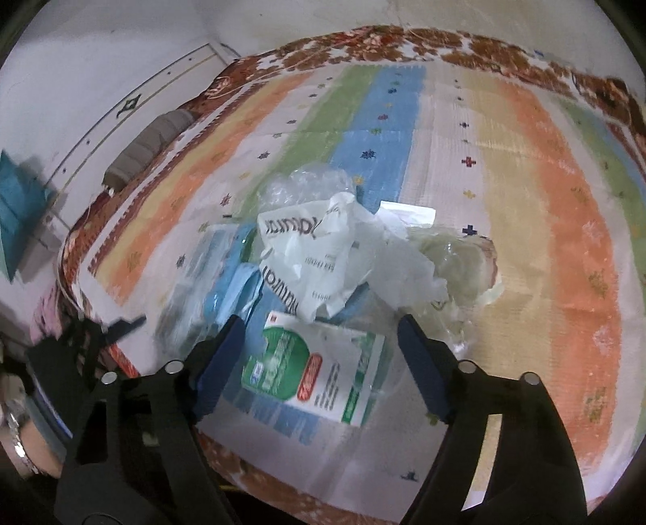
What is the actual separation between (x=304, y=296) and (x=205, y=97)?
1045 mm

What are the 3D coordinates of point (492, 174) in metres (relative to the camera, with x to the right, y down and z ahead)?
(0.223, -0.105, 0.253)

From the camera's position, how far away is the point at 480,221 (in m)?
0.225

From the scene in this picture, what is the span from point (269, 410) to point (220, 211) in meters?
0.281

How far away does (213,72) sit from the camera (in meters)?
0.932

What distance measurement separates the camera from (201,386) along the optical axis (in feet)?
0.223

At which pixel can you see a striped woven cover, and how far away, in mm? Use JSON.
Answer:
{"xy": [525, 170], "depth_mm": 242}

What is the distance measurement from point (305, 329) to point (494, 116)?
1.559 feet

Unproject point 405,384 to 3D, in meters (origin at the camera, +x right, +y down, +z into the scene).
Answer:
(0.066, 0.101, 0.167)

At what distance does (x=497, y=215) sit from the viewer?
0.223 meters

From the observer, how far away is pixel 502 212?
0.730ft

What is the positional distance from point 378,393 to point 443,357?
11.3cm

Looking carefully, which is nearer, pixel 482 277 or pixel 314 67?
pixel 482 277

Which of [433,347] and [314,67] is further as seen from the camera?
[314,67]

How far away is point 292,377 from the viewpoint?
16.9 centimetres

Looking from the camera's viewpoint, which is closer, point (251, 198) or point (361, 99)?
point (251, 198)

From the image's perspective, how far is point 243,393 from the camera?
193 millimetres

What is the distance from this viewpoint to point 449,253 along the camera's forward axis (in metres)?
0.171
